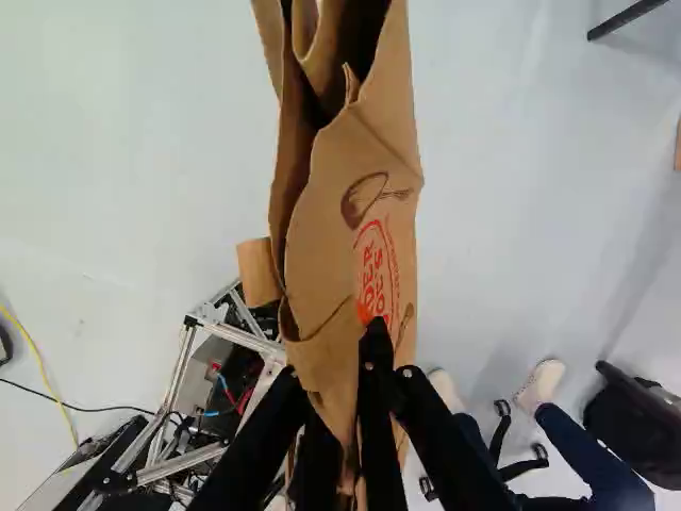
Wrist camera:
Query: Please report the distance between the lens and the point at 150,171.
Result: 94.0 centimetres
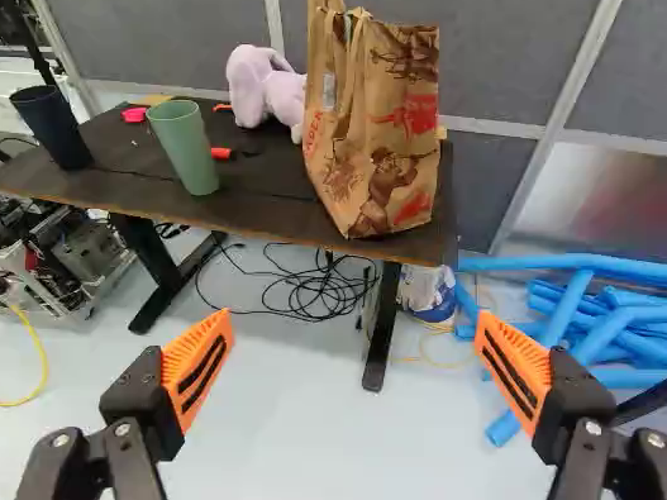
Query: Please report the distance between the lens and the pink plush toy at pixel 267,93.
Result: 81.8 centimetres
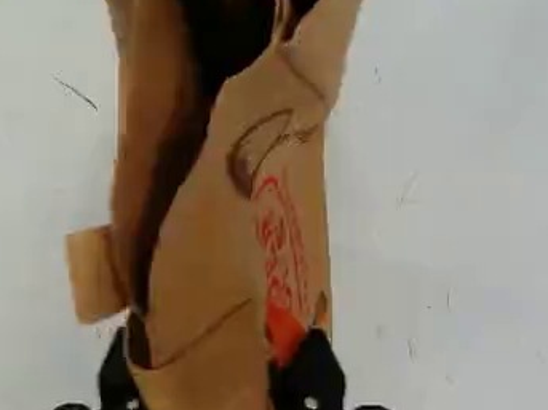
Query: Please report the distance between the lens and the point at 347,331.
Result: 43.7 centimetres
